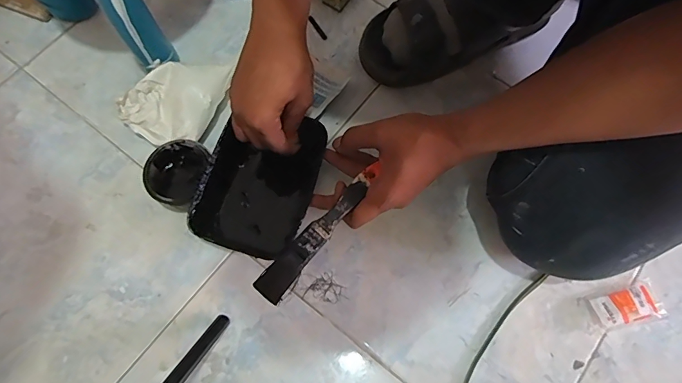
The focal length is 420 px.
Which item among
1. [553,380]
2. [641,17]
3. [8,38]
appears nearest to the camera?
[641,17]

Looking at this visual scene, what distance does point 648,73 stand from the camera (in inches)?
11.36

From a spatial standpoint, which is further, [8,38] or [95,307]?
[8,38]

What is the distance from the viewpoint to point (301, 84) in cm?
40.8

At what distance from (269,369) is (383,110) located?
346 mm

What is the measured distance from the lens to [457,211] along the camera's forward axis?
522 mm

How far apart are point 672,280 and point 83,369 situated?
2.224 feet

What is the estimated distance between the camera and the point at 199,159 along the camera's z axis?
0.519 meters

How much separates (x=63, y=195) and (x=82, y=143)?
70mm

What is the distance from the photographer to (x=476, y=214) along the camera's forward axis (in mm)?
520

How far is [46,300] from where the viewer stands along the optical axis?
47.5cm

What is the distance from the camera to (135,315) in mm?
474

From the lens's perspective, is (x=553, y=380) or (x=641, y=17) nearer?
(x=641, y=17)

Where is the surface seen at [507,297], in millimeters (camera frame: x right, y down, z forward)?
(194, 123, 492)

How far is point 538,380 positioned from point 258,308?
1.049 ft

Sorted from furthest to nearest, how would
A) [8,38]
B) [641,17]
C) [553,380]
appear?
[8,38]
[553,380]
[641,17]

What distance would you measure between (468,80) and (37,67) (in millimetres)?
581

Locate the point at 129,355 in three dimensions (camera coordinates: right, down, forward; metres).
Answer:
(-0.229, 0.178, 0.459)

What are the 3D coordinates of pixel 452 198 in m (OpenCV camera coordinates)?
(0.139, 0.008, 0.526)

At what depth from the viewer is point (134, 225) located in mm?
503

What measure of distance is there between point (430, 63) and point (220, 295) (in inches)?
15.23

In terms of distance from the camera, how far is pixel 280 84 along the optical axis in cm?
39.9
